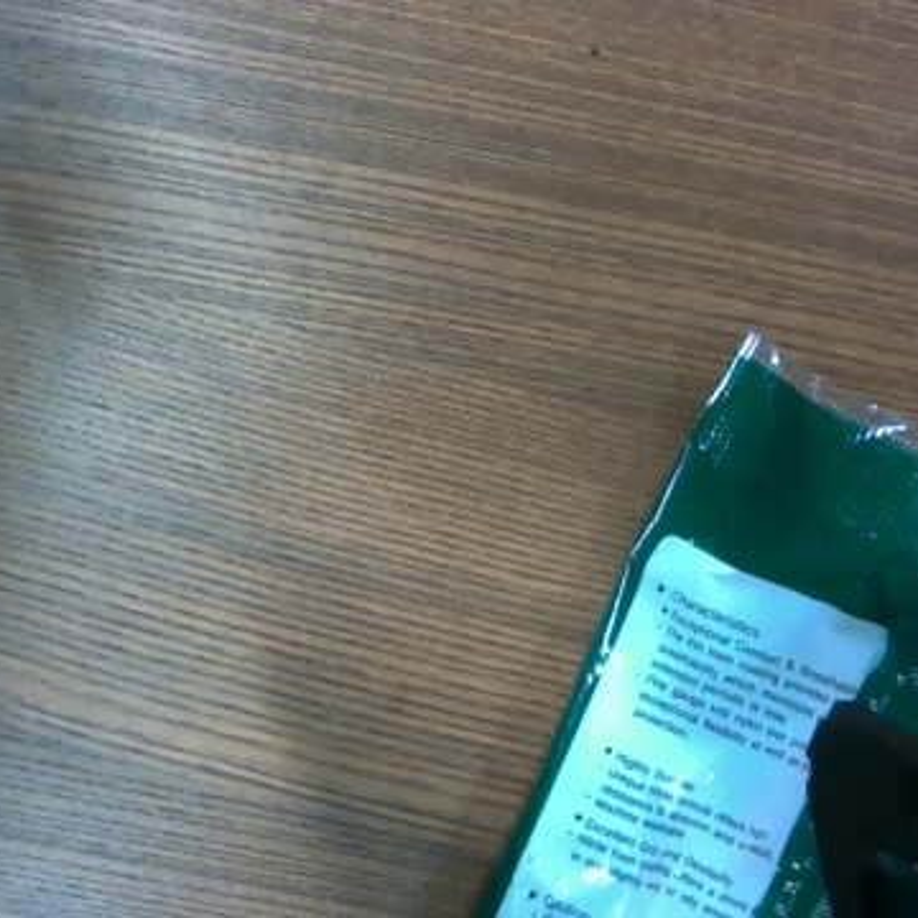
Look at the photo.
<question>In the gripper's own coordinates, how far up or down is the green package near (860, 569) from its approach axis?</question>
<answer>down by 1.0 inches</answer>
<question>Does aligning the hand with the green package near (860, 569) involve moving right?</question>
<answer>yes</answer>
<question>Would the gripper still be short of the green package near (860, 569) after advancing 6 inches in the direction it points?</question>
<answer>no</answer>
